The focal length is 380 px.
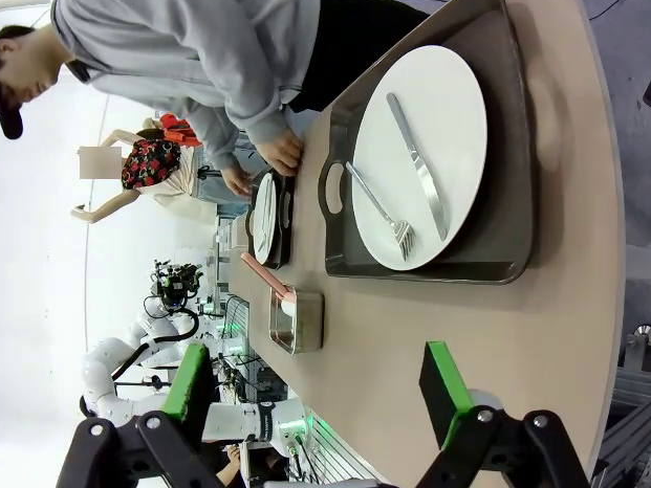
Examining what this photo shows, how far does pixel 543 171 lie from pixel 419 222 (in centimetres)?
16.0

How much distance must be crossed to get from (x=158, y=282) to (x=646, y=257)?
1.567m

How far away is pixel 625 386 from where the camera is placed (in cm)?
71.8

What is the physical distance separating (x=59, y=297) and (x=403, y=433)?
475.6cm

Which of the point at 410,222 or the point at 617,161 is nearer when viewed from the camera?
the point at 617,161

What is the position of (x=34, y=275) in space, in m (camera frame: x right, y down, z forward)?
(-3.531, 0.369, 3.635)

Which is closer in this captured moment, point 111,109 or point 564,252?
point 564,252

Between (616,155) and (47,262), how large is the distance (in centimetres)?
499.3

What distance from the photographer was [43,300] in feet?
12.123

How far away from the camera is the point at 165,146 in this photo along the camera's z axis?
5.697 ft

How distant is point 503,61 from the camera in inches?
12.02

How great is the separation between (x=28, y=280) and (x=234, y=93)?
4.606 metres

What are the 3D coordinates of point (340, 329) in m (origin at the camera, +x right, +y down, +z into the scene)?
(0.024, 0.138, 0.602)

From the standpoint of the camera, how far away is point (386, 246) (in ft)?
1.490

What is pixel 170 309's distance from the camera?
126.9 cm

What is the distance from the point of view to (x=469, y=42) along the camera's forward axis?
35.0 centimetres

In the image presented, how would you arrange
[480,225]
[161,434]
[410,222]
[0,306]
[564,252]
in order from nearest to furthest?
1. [161,434]
2. [564,252]
3. [480,225]
4. [410,222]
5. [0,306]

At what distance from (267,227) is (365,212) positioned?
22.92 inches

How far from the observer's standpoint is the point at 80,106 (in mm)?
3773

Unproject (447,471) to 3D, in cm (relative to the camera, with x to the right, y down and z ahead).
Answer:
(2.8, 5.3, 7.4)

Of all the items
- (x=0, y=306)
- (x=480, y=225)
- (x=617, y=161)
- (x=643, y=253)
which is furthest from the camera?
(x=0, y=306)

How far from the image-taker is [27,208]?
3.571 metres

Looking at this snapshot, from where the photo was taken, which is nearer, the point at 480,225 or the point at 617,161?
the point at 617,161
